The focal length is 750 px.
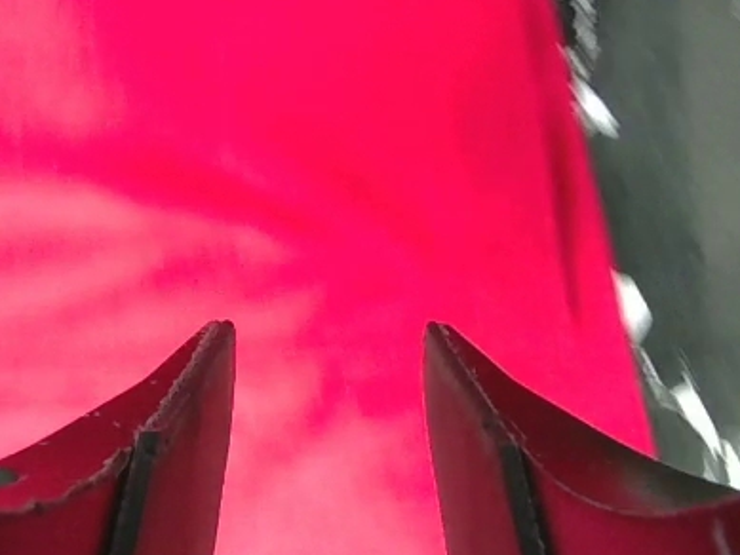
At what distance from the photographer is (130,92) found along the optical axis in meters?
0.159

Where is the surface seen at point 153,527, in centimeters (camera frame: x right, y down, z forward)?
(-2.4, 2.8, 8.4)

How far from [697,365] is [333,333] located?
0.090 meters

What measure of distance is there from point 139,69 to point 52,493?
0.111 m

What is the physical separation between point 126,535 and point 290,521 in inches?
5.99

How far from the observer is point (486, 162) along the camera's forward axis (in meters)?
0.166

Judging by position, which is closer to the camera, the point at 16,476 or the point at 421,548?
the point at 16,476

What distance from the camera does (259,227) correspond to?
0.175 m

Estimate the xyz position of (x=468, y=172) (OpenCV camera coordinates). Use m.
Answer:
(0.022, -0.024, 0.167)

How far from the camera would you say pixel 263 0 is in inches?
5.90

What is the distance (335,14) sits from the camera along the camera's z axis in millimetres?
151

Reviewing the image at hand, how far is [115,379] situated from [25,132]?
67mm

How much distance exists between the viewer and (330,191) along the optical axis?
6.73 inches

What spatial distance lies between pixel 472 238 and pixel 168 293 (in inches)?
2.96

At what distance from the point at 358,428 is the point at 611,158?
0.314 feet

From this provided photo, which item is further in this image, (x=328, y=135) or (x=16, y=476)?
(x=328, y=135)

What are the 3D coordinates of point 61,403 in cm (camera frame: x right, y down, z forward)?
(-8.2, 3.4, 19.6)

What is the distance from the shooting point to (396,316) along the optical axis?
0.185m

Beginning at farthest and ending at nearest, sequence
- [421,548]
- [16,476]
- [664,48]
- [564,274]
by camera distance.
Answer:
[421,548] → [564,274] → [664,48] → [16,476]

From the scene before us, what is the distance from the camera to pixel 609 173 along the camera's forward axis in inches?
6.41

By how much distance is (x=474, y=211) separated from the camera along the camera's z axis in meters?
0.172

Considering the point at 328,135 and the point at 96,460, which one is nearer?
the point at 96,460

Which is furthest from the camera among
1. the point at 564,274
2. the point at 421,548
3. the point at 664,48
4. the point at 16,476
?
the point at 421,548
